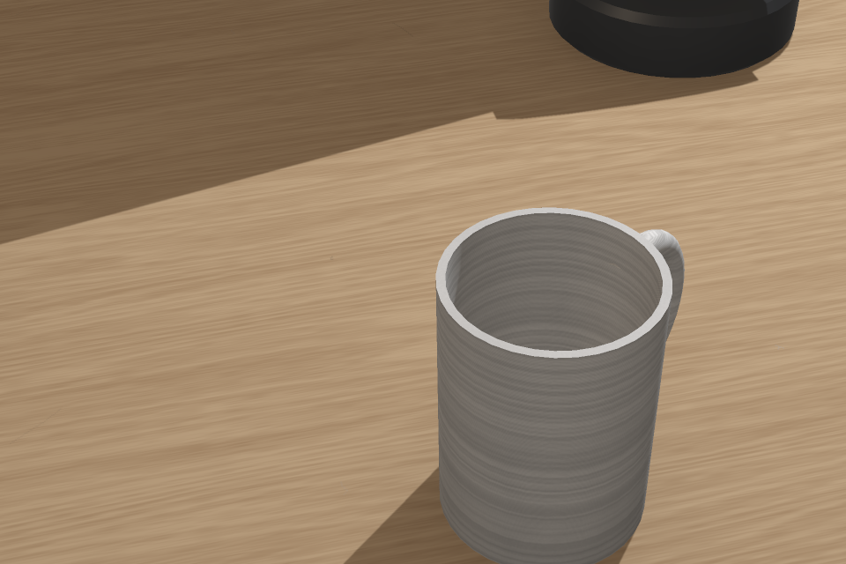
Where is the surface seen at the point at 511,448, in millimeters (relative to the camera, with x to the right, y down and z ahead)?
(27, 52, 412)

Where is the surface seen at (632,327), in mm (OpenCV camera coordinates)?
(70, 15, 447)

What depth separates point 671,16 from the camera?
2.188ft

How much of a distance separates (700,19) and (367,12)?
0.190 m

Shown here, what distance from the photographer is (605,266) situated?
443mm

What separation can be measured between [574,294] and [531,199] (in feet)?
0.516

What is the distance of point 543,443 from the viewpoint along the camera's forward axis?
0.407 metres

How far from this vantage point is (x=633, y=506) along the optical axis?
446 mm

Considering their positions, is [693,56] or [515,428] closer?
[515,428]

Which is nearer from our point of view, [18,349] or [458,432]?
[458,432]

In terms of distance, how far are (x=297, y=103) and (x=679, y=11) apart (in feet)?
0.650

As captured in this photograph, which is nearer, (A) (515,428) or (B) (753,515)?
(A) (515,428)

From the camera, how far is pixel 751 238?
1.916 ft

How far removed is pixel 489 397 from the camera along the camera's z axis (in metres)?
0.403

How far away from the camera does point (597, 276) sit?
17.64 inches

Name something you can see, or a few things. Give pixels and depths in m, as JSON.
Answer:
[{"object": "mug", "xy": [544, 413], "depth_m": 0.399}]

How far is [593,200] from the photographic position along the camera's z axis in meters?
0.608

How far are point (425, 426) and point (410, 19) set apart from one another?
31.3 cm
